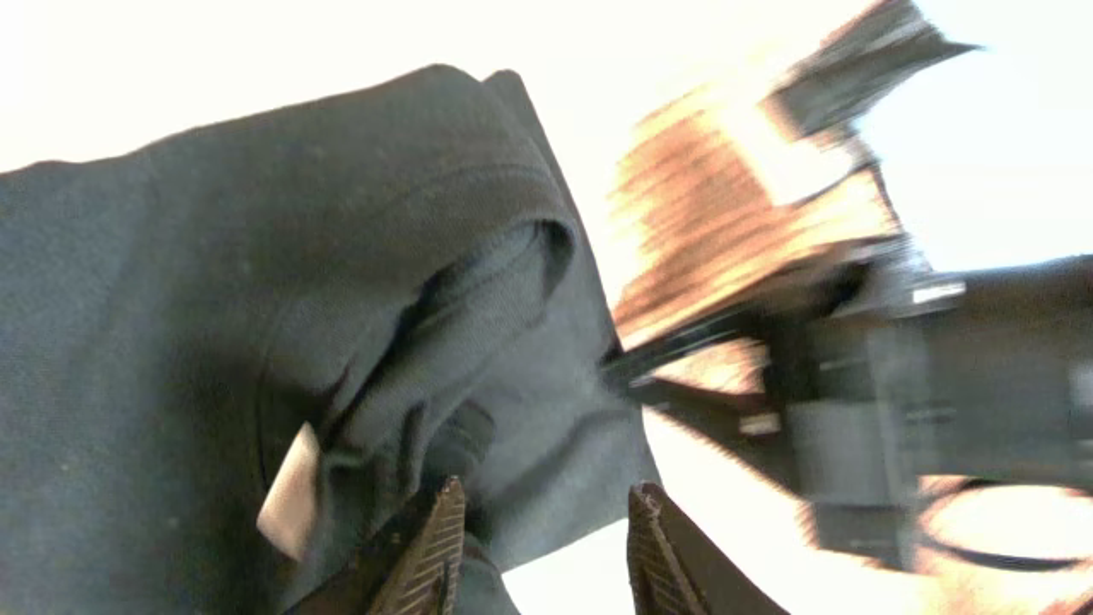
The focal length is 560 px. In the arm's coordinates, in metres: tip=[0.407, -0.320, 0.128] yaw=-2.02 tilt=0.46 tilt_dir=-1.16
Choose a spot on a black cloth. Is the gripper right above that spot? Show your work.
Black cloth: at (192, 299)
Spot straight below the gripper: (446, 362)
Offset right in the image ≈ -0.083 m
Offset up in the image ≈ 0.025 m
Image right, in the arm's axes = (cos(yaw), sin(yaw)) = (cos(-2.02), sin(-2.02)) = (-0.434, -0.901)
Image up, in the arm's axes = (-sin(yaw), cos(yaw)) = (0.901, -0.434)
Move = offset right × image right + offset up × image up = -0.083 × (-0.434, -0.901) + 0.025 × (0.901, -0.434) = (0.059, 0.064) m
Target = tip + move = (0.407, -0.320) + (0.059, 0.064) = (0.466, -0.256) m
Distance to move = √(0.059² + 0.064²) = 0.087 m
Lined up (within 0.02 m)? 0.087 ≥ 0.02, so no
